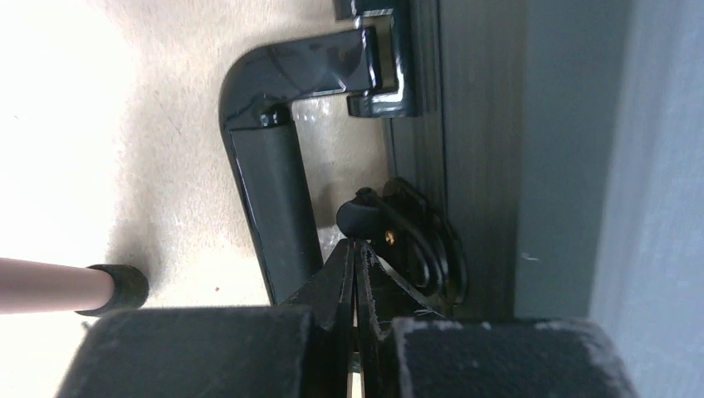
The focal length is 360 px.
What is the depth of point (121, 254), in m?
0.14
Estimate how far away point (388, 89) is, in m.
0.10
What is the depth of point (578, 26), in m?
0.06
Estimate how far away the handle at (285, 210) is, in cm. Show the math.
Real size: about 2.4 cm
Edge pixels: (247, 218), (311, 205)
Apparent size = sqrt((311 - 247)^2 + (218 - 205)^2) = 65 px
Depth = focal length * real size / apparent size = 360 * 2.4 / 65 = 13.3 cm
